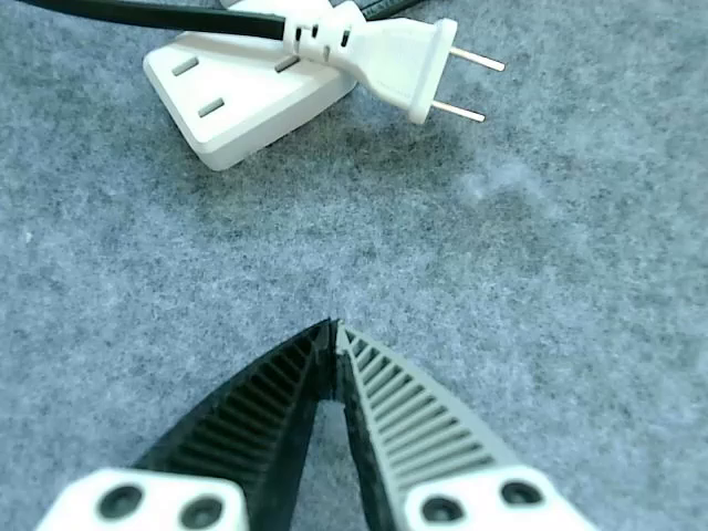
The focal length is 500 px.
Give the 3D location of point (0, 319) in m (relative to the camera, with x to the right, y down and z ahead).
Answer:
(-0.093, 0.014, 0.132)

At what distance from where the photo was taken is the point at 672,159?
0.131 m

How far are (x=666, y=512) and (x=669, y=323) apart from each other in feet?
0.156

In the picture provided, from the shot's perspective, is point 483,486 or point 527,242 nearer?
point 483,486

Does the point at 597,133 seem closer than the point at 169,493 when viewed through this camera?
No

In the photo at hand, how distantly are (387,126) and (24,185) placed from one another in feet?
0.327

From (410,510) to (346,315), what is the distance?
65 mm

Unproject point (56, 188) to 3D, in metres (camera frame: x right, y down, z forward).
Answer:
(-0.080, -0.021, 0.136)

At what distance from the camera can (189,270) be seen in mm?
133

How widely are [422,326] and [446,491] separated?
61mm

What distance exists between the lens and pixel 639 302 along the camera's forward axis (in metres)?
0.129

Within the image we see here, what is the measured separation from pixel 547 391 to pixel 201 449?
8.7 cm

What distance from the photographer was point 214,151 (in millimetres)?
124

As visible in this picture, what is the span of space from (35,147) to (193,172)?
4.4 cm

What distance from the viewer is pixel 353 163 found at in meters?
0.134

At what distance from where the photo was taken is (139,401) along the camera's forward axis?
13.0 centimetres

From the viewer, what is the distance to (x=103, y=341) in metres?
0.131

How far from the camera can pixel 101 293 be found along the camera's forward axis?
5.23 inches

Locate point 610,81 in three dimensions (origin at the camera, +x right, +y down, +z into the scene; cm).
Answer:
(6.8, -4.9, 13.3)

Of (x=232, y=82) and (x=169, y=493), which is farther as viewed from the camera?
(x=232, y=82)

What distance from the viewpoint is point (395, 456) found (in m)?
0.083
